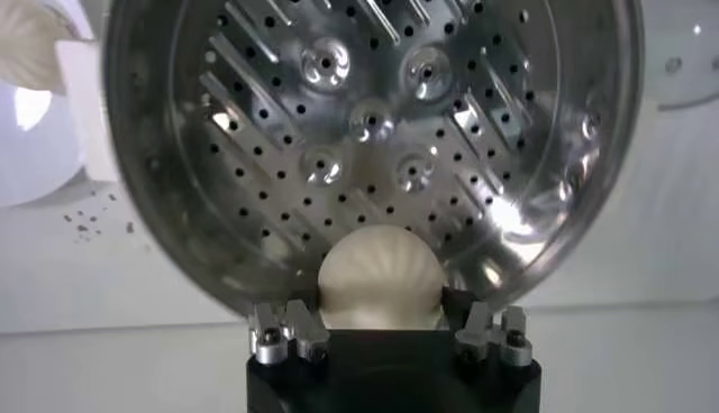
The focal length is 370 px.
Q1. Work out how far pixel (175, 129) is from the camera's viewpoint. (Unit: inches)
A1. 10.0 inches

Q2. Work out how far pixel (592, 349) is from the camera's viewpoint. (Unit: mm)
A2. 482 millimetres

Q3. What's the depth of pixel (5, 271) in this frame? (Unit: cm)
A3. 46.2 centimetres

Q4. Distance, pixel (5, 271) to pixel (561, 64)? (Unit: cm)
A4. 65.3 centimetres

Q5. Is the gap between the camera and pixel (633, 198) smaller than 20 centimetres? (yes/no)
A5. no

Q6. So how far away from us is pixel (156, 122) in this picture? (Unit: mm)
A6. 237 millimetres

